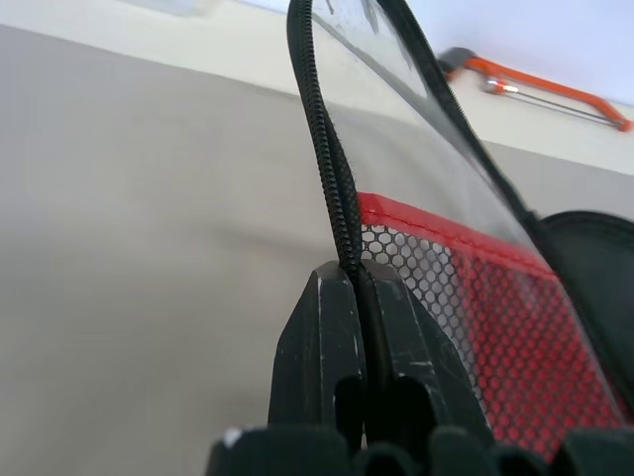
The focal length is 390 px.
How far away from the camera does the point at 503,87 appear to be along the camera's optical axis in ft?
1.732

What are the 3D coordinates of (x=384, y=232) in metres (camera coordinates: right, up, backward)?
(0.018, 0.002, -0.105)

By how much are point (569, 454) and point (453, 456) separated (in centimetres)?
1.5

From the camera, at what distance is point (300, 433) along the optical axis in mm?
53

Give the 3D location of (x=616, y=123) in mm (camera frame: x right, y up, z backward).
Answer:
(432, 167, -558)

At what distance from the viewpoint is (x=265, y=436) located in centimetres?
5.2

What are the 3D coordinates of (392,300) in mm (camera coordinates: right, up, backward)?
(14, -11, -71)

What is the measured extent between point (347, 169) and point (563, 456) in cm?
6.7

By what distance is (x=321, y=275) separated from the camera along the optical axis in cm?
7.8

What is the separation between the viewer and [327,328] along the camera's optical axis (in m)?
0.065

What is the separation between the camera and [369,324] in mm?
69

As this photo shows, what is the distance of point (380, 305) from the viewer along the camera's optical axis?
0.070 m

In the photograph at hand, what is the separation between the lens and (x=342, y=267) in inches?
3.37

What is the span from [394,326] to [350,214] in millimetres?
31

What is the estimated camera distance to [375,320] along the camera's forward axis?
6.9 centimetres
